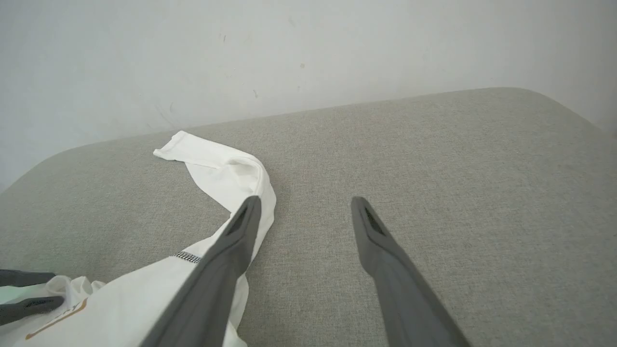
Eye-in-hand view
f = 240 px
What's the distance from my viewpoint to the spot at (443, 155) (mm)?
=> From the lens, the spot at (443, 155) is about 287 millimeters away.
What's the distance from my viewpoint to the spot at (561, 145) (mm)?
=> From the lens, the spot at (561, 145) is about 281 millimeters away.
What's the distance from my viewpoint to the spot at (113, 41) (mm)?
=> From the lens, the spot at (113, 41) is about 504 millimeters away.
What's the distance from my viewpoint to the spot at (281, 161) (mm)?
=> From the lens, the spot at (281, 161) is about 322 millimeters away.
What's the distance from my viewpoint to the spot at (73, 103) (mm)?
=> From the lens, the spot at (73, 103) is about 610 millimeters away.
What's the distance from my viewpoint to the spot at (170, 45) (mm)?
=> From the lens, the spot at (170, 45) is about 510 millimeters away.
